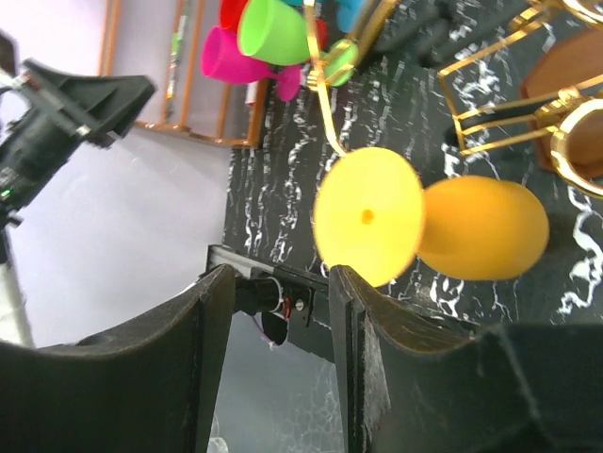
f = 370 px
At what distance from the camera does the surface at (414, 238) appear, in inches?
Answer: 6.9
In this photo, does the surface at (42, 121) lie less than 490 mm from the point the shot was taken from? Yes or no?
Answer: Yes
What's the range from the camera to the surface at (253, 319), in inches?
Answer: 30.1
